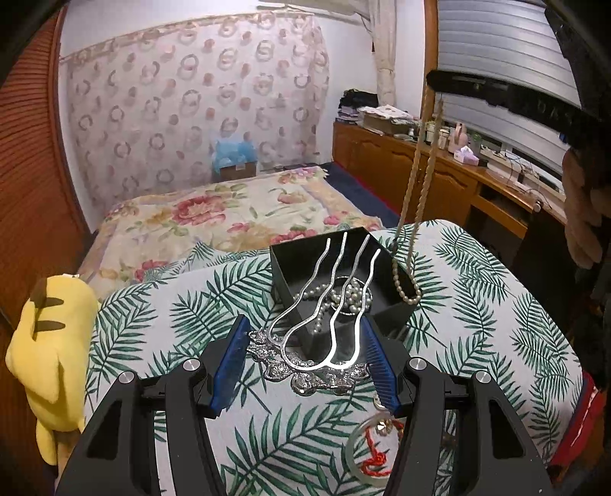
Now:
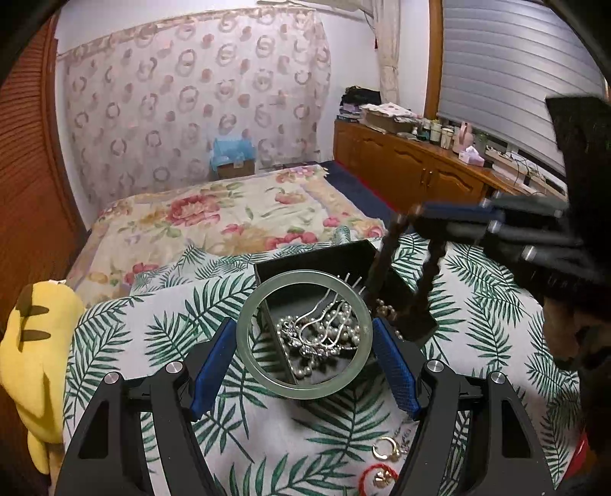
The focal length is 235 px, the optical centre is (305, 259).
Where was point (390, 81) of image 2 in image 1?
[387, 84]
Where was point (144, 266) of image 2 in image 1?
[154, 263]
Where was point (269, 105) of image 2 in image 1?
[269, 108]
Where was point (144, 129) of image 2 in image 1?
[148, 132]
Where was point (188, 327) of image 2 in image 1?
[210, 303]
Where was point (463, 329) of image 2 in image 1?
[449, 304]
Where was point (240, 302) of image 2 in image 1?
[255, 281]
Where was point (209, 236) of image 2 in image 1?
[216, 234]
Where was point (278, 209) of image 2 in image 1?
[281, 209]
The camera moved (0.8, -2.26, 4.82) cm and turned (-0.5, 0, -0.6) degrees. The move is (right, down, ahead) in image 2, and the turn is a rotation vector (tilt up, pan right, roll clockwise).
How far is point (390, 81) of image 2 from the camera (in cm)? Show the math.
In image 1: (387, 84)
Lens distortion: too large to triangulate
Estimated depth ~ 149.7 cm
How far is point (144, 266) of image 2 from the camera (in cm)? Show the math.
In image 1: (154, 263)
Lens distortion: too large to triangulate
Estimated depth ~ 66.8 cm
